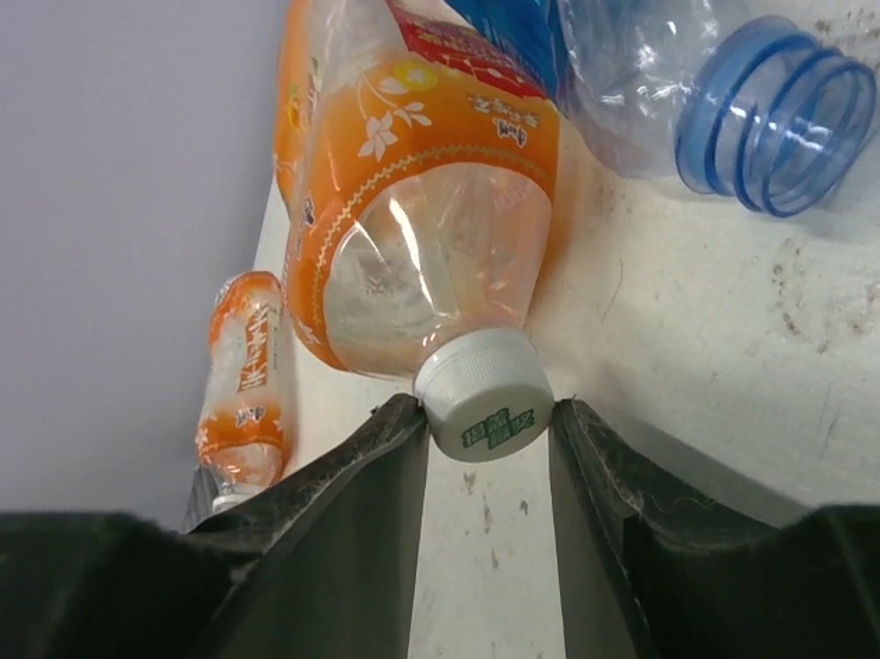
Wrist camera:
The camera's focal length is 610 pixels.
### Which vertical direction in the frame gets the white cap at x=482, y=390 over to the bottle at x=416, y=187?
up

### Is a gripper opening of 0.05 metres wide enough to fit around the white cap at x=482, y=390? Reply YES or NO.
YES

